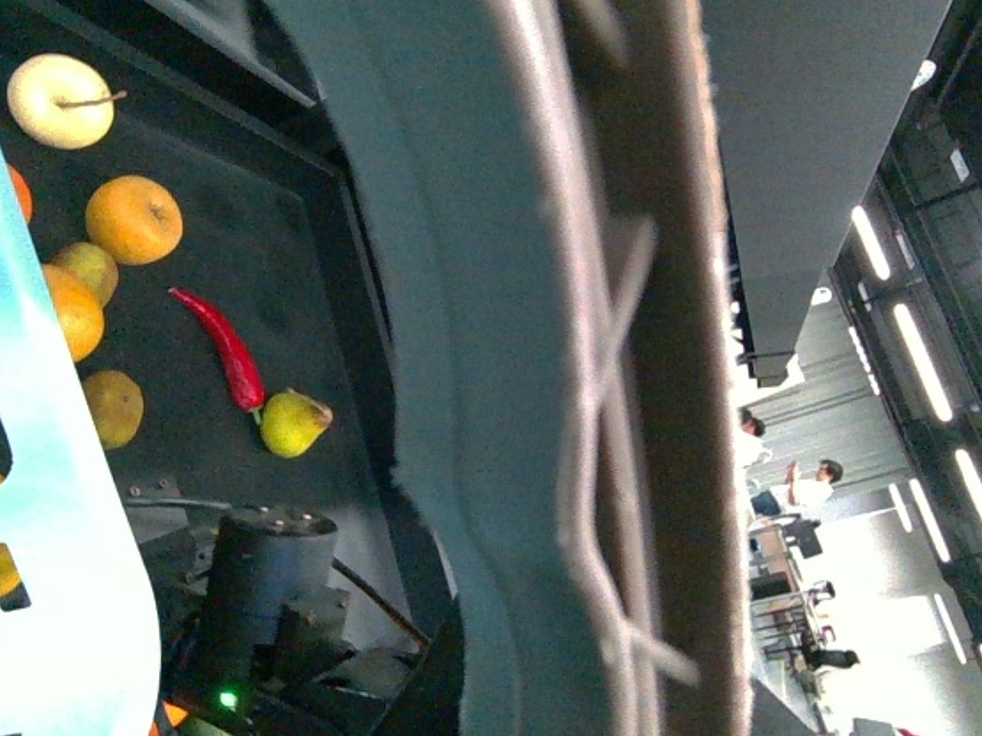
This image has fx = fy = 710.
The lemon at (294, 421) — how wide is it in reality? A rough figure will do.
Maybe 60 millimeters.
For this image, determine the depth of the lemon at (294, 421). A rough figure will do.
The lemon at (294, 421) sits about 736 millimeters away.
